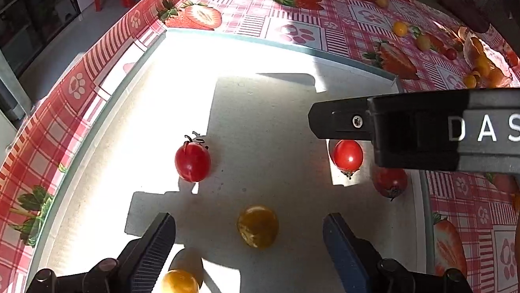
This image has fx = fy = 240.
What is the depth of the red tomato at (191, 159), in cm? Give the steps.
Actual size ≈ 2.1 cm
Edge pixels: (175, 155), (210, 164)
Apparent size = √((210 - 175)² + (164 - 155)²) = 36 px
Depth = focal length × actual size / apparent size = 240 × 2.1 / 36 = 14.0 cm
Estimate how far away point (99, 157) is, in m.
0.136
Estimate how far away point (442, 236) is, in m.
0.134
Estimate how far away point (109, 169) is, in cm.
14.3
